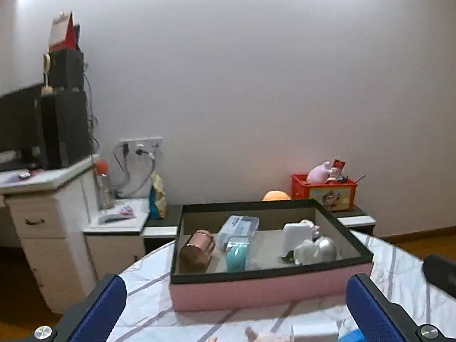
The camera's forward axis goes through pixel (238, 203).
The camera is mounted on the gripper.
How many cm is the copper cup from the camera along each axis? The axes are x right, y down, z forward; give signed x, y, z.
[-5.4, 8.0, 39.1]
